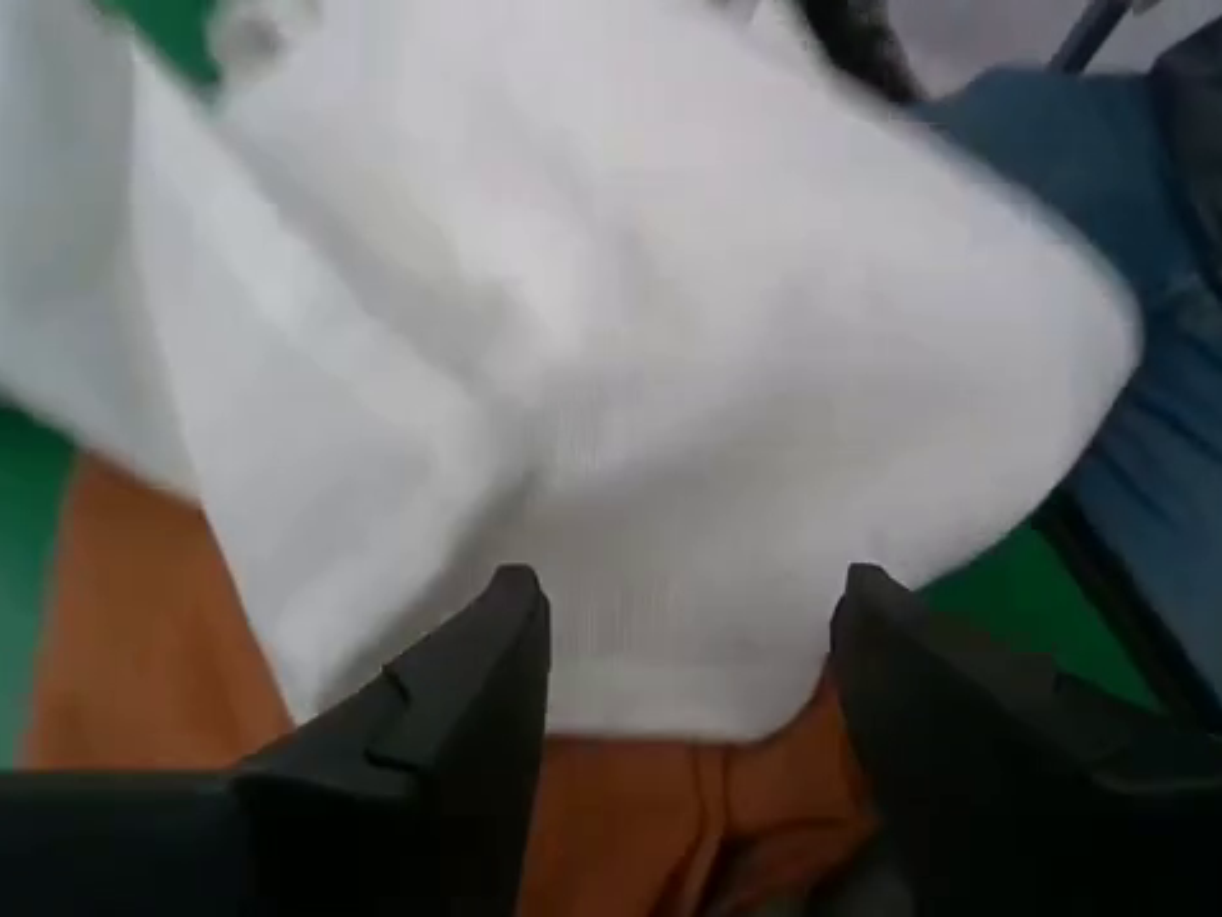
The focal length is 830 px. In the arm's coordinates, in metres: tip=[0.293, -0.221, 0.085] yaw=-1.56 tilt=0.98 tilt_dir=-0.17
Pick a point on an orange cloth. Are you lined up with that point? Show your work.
Orange cloth: pixel (681, 829)
Going straight down, the gripper lands at: (599, 723)
Offset right in the picture ≈ 0.019 m
Offset up in the picture ≈ -0.015 m
Picture right, in the arm's axes = (cos(yaw), sin(yaw)) = (cos(-1.56), sin(-1.56)) = (0.011, -1.000)
Picture up, in the arm's axes = (-sin(yaw), cos(yaw)) = (1.000, 0.011)
Move = offset right × picture right + offset up × picture up = 0.019 × (0.011, -1.000) + (-0.015) × (1.000, 0.011) = (-0.015, -0.019) m
Goal = tip + move = (0.293, -0.221) + (-0.015, -0.019) = (0.278, -0.240) m
Distance to move = √((-0.015)² + (-0.019)²) = 0.024 m
Lined up (within 0.02 m)? 0.024 ≥ 0.02, so no
